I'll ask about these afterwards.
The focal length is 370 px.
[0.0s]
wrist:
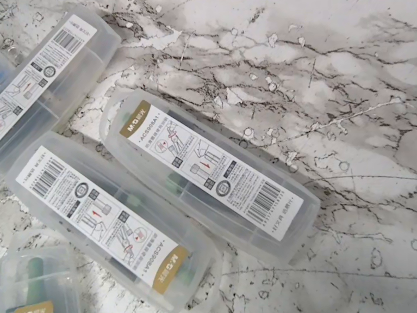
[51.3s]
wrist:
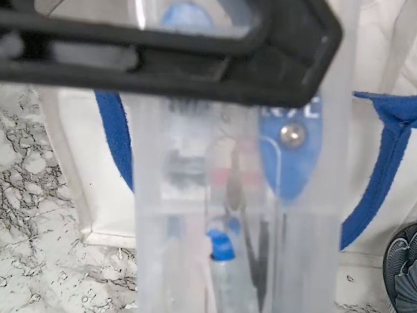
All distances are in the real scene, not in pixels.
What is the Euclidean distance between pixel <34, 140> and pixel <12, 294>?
~182 mm
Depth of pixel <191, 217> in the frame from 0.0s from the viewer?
~209 mm
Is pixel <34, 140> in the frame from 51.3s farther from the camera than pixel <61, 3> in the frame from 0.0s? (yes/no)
yes
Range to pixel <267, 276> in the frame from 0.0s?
~198 mm
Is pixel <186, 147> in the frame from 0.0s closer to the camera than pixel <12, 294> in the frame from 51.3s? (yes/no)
yes
